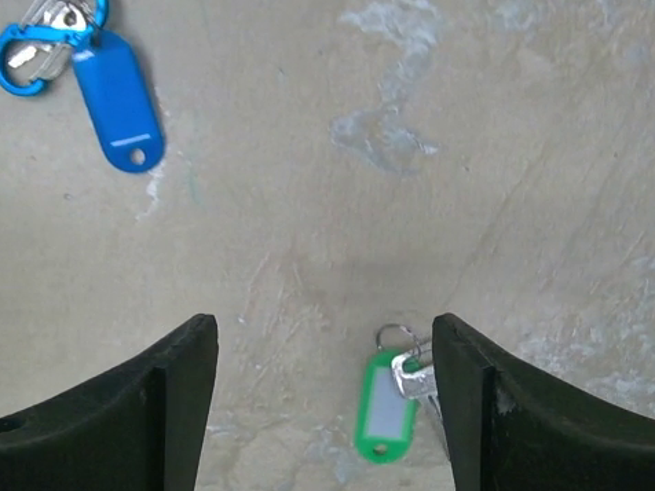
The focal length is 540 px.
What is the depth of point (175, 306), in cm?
21.1
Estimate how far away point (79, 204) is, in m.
0.204
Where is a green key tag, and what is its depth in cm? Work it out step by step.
Position in the image: (384, 425)
Endpoints: (361, 403), (414, 412)
Apparent span = sqrt((414 - 361)**2 + (412 - 403)**2) = 54 px
Real span ~ 2.1 cm
Distance = focal length * real span / apparent span = 540 * 2.1 / 54 = 21.0 cm
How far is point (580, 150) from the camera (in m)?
0.186
